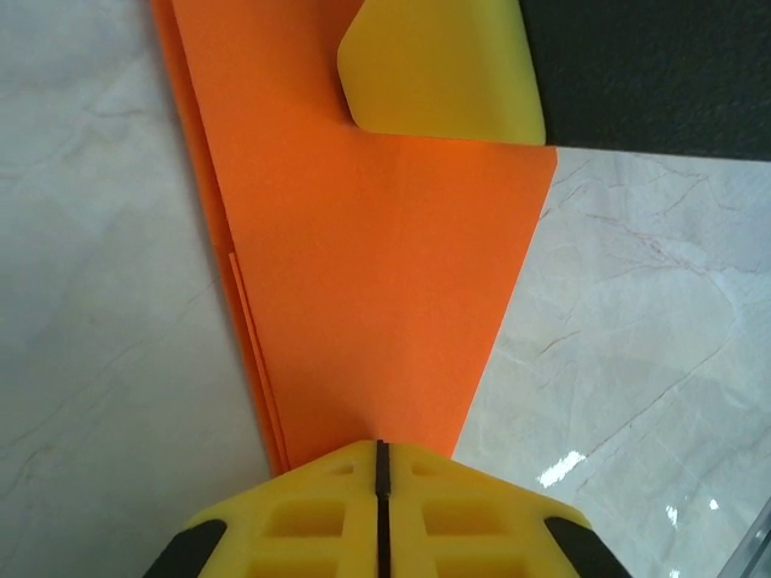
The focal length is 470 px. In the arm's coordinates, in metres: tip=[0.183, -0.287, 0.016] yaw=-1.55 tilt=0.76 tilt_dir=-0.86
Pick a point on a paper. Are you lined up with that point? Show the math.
Paper: pixel (372, 277)
Where the gripper would land, going straight down: (371, 464)
Error right in the image ≈ -0.001 m
Error up in the image ≈ 0.038 m
Image right, in the arm's axes = (cos(yaw), sin(yaw)) = (cos(-1.55), sin(-1.55)) = (0.021, -1.000)
Image up, in the arm's axes = (-sin(yaw), cos(yaw)) = (1.000, 0.021)
Move = error right · image right + error up · image up = -0.001 · (0.021, -1.000) + 0.038 · (1.000, 0.021) = (0.038, 0.002) m
New position = tip + move = (0.183, -0.287) + (0.038, 0.002) = (0.221, -0.285) m
Distance to move = √(0.038² + 0.002²) = 0.038 m
Lined up (within 0.02 m)? 0.038 ≥ 0.02, so no
